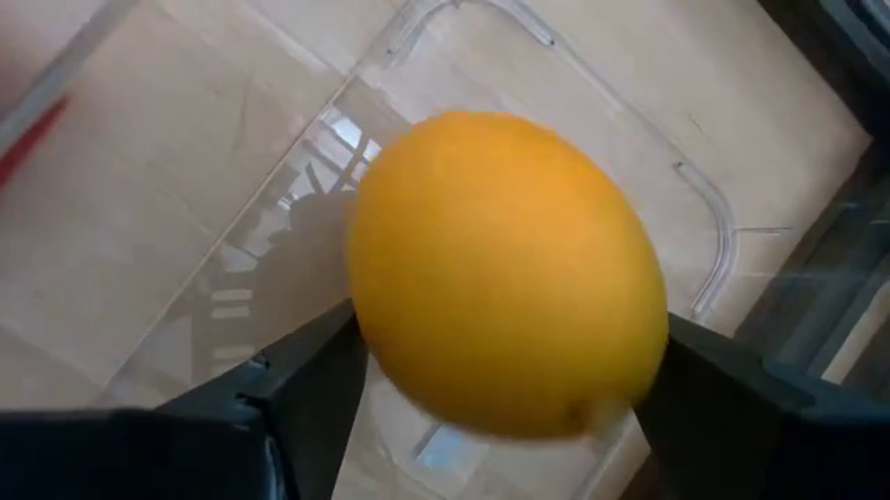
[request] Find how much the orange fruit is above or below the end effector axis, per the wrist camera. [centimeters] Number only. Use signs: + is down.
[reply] -2.9
